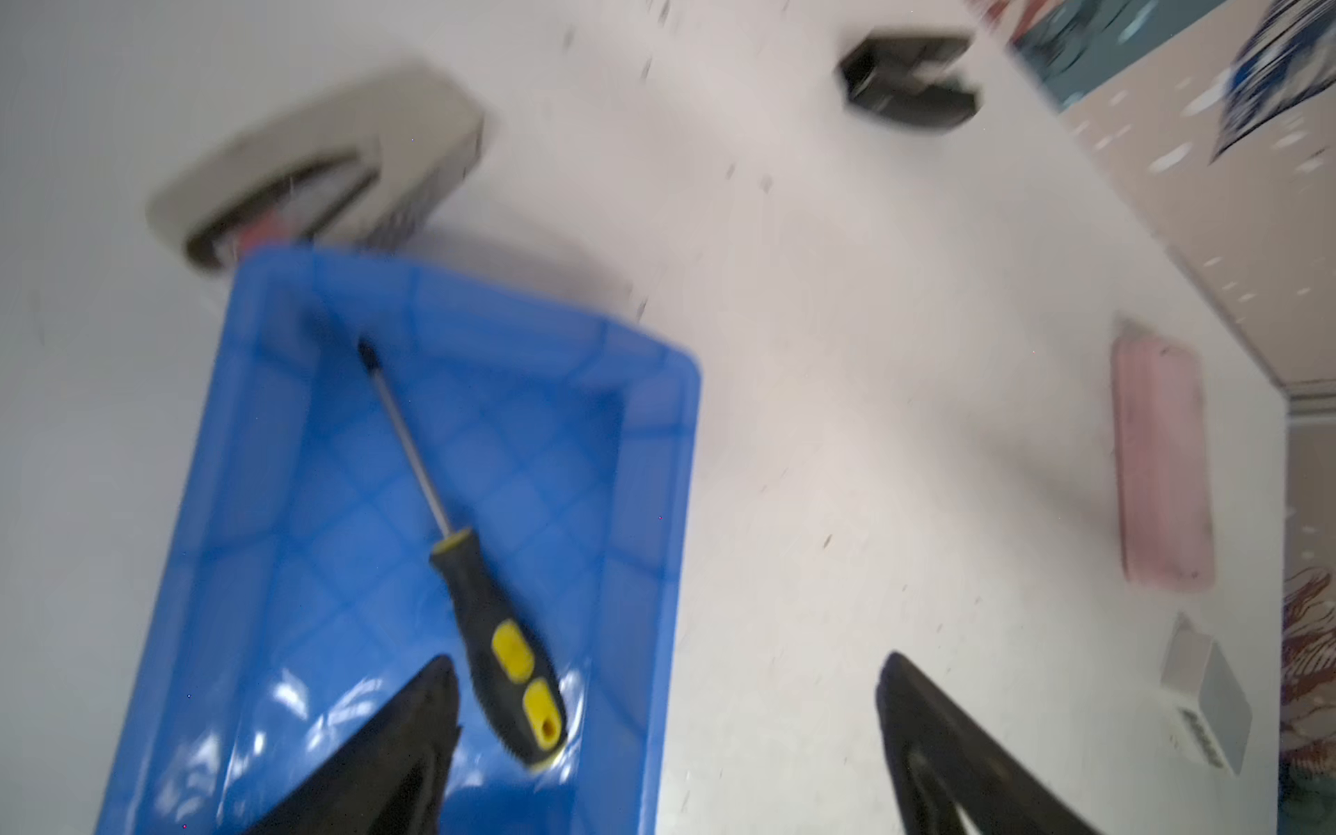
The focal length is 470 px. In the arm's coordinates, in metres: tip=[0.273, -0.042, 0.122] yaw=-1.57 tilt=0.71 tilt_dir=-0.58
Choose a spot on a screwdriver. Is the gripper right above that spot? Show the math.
Screwdriver: at (512, 671)
Spot straight below the gripper: (543, 568)
Offset right in the image: about -0.015 m
Offset up in the image: about -0.028 m
Image right, in the arm's axes = (cos(yaw), sin(yaw)) = (cos(-1.57), sin(-1.57)) = (0.001, -1.000)
Image up, in the arm's axes = (-sin(yaw), cos(yaw)) = (1.000, 0.001)
Move = offset right * image right + offset up * image up = -0.015 * (0.001, -1.000) + (-0.028) * (1.000, 0.001) = (-0.028, 0.015) m
Goal = tip + move = (0.273, -0.042) + (-0.028, 0.015) = (0.245, -0.027) m
Distance to move = sqrt((-0.028)^2 + 0.015^2) = 0.032 m
Lined up (within 0.02 m)? 0.032 >= 0.02, so no
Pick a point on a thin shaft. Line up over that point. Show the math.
Thin shaft: at (378, 378)
Spot straight below the gripper: (543, 568)
Offset right in the image: about -0.063 m
Offset up in the image: about 0.069 m
Image right, in the arm's axes = (cos(yaw), sin(yaw)) = (cos(-1.57), sin(-1.57)) = (0.001, -1.000)
Image up, in the arm's axes = (-sin(yaw), cos(yaw)) = (1.000, 0.001)
Move = offset right * image right + offset up * image up = -0.063 * (0.001, -1.000) + 0.069 * (1.000, 0.001) = (0.069, 0.063) m
Goal = tip + move = (0.273, -0.042) + (0.069, 0.063) = (0.342, 0.021) m
Distance to move = sqrt(0.069^2 + 0.063^2) = 0.093 m
Lined up already (within 0.02 m)? 0.093 >= 0.02, so no
